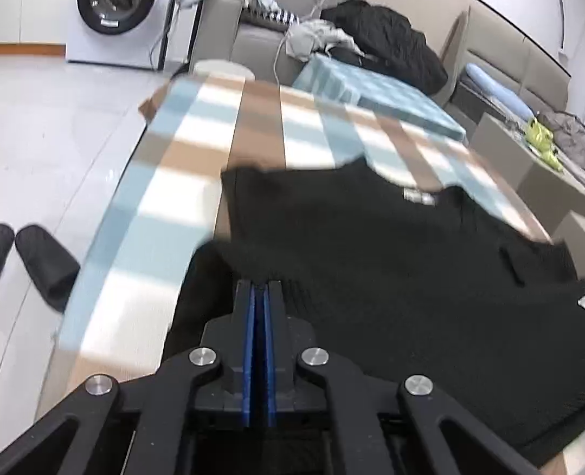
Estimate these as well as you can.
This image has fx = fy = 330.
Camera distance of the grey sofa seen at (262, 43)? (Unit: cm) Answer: Approximately 156.7cm
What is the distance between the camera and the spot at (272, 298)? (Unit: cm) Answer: Approximately 11.2cm
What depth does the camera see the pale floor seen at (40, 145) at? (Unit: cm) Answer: Approximately 103.5cm
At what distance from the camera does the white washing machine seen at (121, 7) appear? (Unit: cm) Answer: Approximately 150.0cm
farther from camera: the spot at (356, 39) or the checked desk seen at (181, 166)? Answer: The spot at (356, 39)
